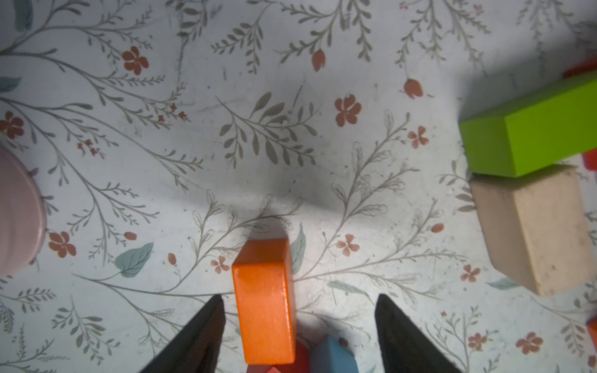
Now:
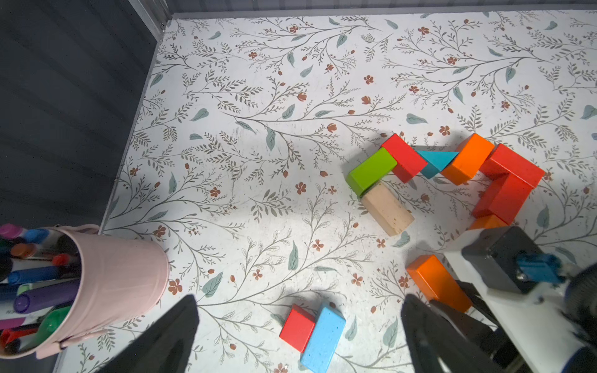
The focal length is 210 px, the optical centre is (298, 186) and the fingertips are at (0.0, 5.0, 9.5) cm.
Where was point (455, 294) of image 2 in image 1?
out of view
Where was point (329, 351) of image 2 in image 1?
out of view
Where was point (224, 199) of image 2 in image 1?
[158, 88]
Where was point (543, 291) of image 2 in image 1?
out of view
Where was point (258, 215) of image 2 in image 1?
[235, 150]
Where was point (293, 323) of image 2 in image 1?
out of view
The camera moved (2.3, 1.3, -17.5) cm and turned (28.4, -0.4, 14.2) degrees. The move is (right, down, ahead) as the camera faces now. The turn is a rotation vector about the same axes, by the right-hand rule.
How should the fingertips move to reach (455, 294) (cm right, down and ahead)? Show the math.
Same point in image 1: out of view, so can't triangulate
Depth ≈ 23.2 cm
Right of the camera ≈ 17.5 cm
Down from the camera ≈ 11.3 cm
From the fingertips = (right, down, depth) - fingertips = (17.5, 11.3, 23.2) - (0.0, 5.0, 9.5) = (17.5, 6.3, 13.7) cm
Would the fingertips close on that exact spot? no
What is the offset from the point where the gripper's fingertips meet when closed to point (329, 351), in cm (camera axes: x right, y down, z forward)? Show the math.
Same point in image 1: out of view, so can't triangulate
Depth ≈ 22.0 cm
Right of the camera ≈ 3.2 cm
Down from the camera ≈ 16.3 cm
From the fingertips = (right, down, depth) - fingertips = (3.2, 16.3, 22.0) - (0.0, 5.0, 9.5) = (3.2, 11.3, 12.5) cm
Would the fingertips close on that exact spot? no
